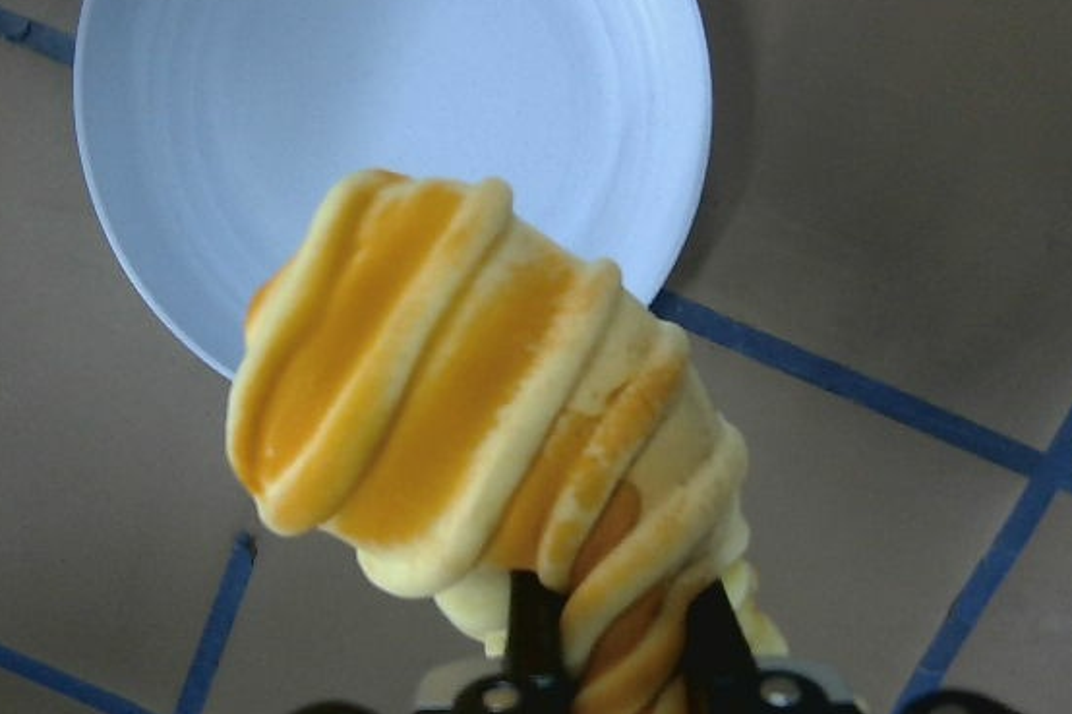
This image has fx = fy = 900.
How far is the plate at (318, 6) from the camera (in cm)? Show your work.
Physical span ≈ 19.8 cm
Opposite edges: (77, 127), (700, 15)
Span in pixels = √((700 - 77)² + (127 - 15)²) = 633 px
Depth = focal length · physical span / span in pixels = 900 · 19.8 / 633 = 28.2 cm
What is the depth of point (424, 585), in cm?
14.4
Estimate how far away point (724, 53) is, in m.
0.29
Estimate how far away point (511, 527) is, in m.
0.15
